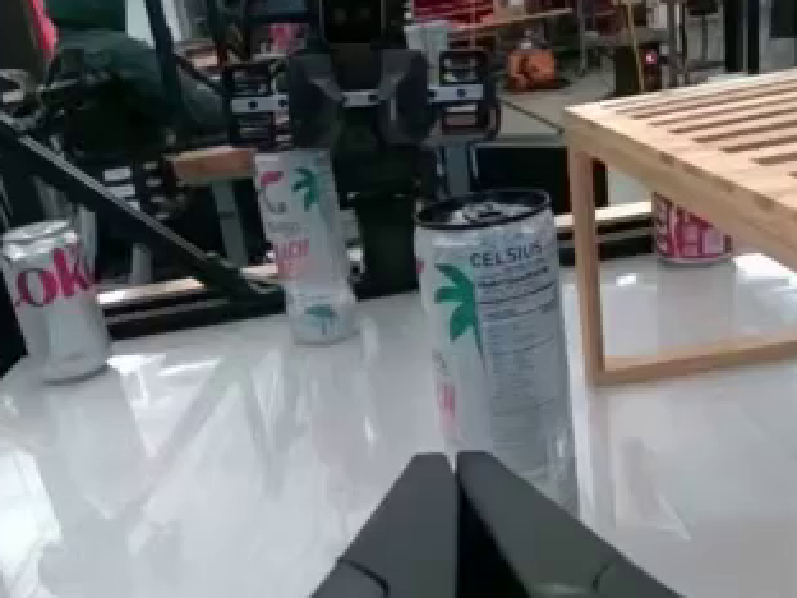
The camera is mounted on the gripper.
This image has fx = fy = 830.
Tell me the width of the slim can at [295, 172] in the real world.
A. 6 millimetres B. 13 millimetres C. 55 millimetres D. 27 millimetres
Answer: C
Between the silver can at [486, 233] and the red can at [690, 241], what's closest to the camera?
A. the silver can B. the red can
Answer: A
Estimate the physical length of the slim can at [295, 172] from the picture.
A. 153 millimetres B. 71 millimetres
Answer: A
Work out how far the red can at [690, 241] is from the silver can at [486, 233].
A. 862 millimetres B. 1618 millimetres C. 459 millimetres D. 3039 millimetres
Answer: C
